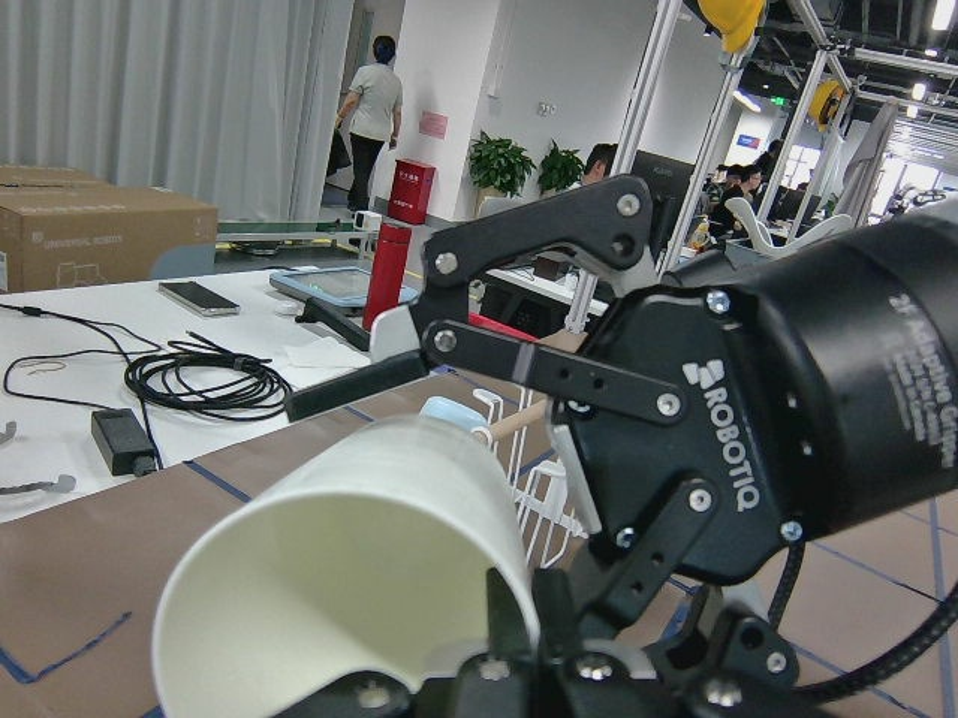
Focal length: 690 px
Question: Which way, and how far, should the hand shift sideways to be centered on the white cup at <351, 569>? I need it in mm.
Answer: left: 51 mm

Question: Along the gripper's forward direction, how far do the fingertips have left to the white cup at <351, 569>? I need it in mm.
Answer: 39 mm

